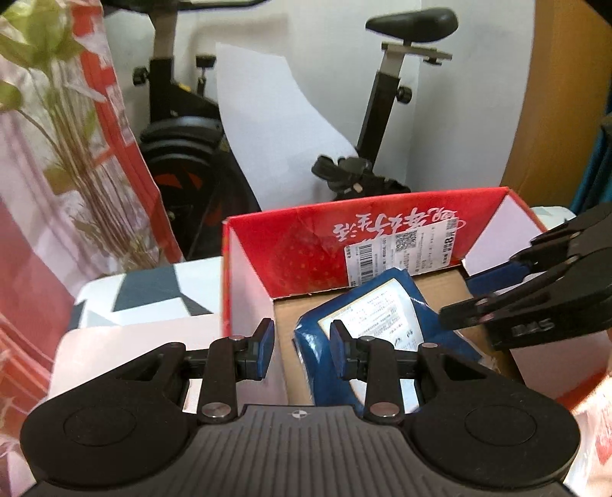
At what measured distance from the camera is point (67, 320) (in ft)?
1.03

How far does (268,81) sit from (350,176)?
15.48 inches

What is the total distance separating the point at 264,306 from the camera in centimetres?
27.3

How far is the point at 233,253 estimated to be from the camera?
0.22 m

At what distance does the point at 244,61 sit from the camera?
0.62m

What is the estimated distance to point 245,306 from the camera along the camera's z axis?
0.704 ft

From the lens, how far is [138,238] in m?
0.55

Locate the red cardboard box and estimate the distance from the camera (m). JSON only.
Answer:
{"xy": [306, 252], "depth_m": 0.270}

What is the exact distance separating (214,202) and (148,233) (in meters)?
0.26

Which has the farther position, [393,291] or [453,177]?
[453,177]

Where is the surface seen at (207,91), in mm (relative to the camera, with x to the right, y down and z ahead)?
(-235, -422, 610)

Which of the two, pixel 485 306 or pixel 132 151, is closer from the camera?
pixel 485 306

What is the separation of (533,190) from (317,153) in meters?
0.58

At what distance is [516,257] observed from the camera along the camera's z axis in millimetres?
166

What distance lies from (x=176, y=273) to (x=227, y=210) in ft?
1.59

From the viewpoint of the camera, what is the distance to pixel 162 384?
6.6 cm

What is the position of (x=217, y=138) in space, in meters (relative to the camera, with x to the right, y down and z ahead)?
(-0.214, -0.309, 0.670)
